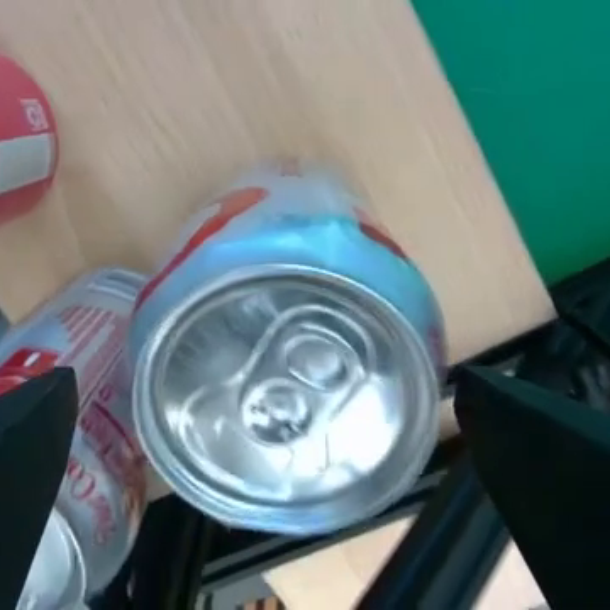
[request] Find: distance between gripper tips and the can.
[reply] Estimated at 0.9 centimetres.
